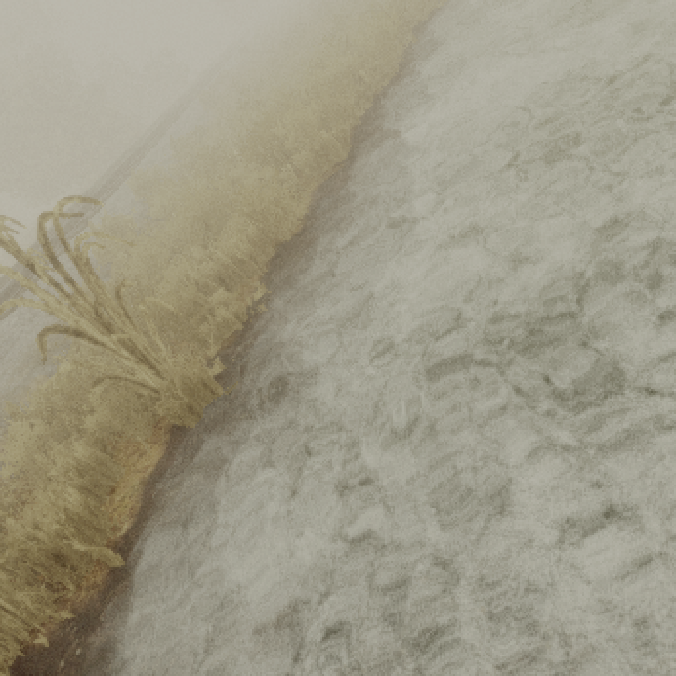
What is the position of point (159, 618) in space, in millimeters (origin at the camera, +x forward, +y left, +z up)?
(2949, 855, -1335)

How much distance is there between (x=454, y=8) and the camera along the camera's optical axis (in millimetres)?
9367

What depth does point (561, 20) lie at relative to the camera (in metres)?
6.14

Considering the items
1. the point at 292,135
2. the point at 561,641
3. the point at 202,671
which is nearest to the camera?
the point at 561,641

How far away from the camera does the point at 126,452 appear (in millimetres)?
4441

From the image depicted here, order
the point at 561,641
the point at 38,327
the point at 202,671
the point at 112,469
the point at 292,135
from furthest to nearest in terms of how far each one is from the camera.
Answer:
the point at 38,327 → the point at 292,135 → the point at 112,469 → the point at 202,671 → the point at 561,641

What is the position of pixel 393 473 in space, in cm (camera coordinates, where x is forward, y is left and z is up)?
(277, -24, -60)

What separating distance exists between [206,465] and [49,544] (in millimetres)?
925

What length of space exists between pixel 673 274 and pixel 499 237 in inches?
47.9

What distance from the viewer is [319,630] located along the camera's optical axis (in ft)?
7.78

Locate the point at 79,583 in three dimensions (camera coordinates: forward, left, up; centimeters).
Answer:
(345, 145, -137)

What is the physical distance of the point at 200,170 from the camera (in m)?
9.25

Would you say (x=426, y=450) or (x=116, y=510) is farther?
(x=116, y=510)

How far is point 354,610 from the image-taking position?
2342 mm

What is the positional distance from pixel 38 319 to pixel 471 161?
5660mm

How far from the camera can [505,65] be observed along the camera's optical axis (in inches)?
241

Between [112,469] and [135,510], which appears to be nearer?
[135,510]

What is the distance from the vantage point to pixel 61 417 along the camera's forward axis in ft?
14.9

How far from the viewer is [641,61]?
14.6 feet

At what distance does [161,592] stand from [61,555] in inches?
28.8

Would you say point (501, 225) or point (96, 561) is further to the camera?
point (501, 225)

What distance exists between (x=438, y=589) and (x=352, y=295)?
2388 mm

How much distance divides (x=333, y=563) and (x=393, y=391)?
3.19 ft
